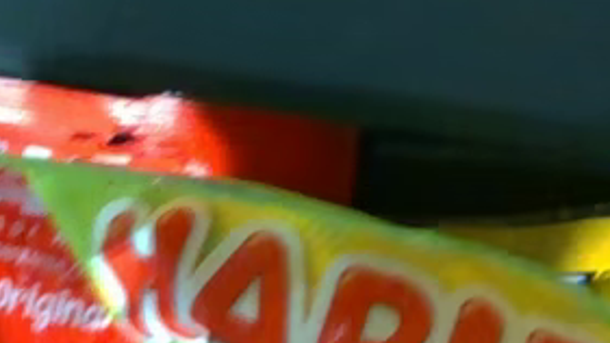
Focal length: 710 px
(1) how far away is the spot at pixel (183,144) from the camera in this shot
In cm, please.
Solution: Roughly 16.4 cm.
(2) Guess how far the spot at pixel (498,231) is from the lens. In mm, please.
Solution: Roughly 184 mm.
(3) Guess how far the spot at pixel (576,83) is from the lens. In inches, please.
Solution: Roughly 4.6 in.
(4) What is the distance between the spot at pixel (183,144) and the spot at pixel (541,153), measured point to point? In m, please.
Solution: Roughly 0.082 m.
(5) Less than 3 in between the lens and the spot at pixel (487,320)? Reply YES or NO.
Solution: NO.
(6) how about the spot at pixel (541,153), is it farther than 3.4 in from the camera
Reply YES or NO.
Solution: YES.
